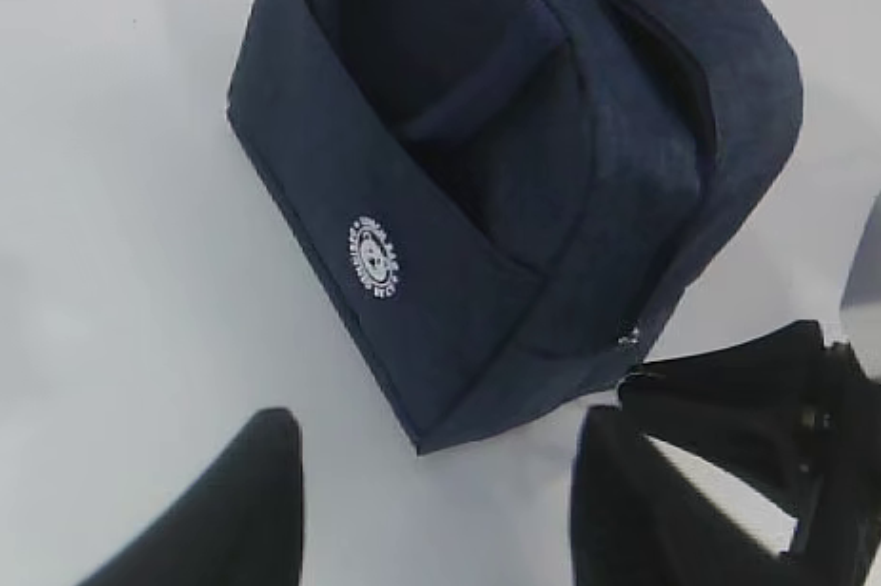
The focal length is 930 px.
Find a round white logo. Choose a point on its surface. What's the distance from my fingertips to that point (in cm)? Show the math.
Where the fingertips would meet: pixel (439, 474), depth ≈ 12.0 cm
Round white logo: pixel (373, 257), depth ≈ 37.7 cm
Forward = object depth - fingertip depth = 37.7 - 12.0 = 25.7 cm
Right of the fingertips ≈ -2.2 cm
Down from the fingertips ≈ -2.0 cm
Distance = √(forward² + right² + down²) = √(25.7² + (-2.2)² + (-2.0)²) = 25.9 cm
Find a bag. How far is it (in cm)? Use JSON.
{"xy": [518, 96], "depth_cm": 29.5}
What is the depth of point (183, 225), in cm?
43.3
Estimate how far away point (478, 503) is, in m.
0.388
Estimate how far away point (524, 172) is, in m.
0.299
